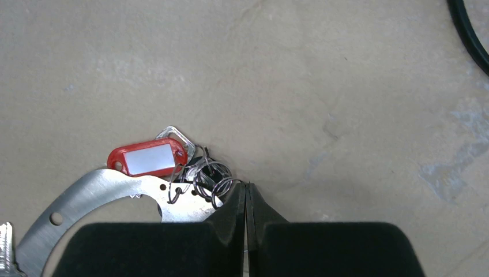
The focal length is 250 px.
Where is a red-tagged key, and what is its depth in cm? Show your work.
Location: (148, 158)
Opposite edges: (108, 167), (185, 152)
Span in the image = √((185 - 108)² + (167 - 152)²) = 78 px
Actual span ≈ 4.8 cm
Depth = focal length · actual span / span in the image = 250 · 4.8 / 78 = 15.4 cm
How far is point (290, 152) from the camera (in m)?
0.150
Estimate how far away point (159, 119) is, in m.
0.148
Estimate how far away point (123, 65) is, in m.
0.144
